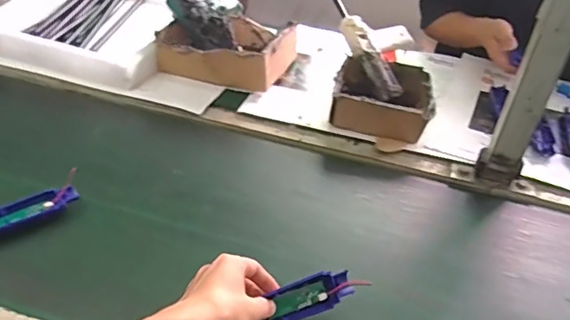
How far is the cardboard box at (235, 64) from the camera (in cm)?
93.7
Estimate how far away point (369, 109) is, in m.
0.820
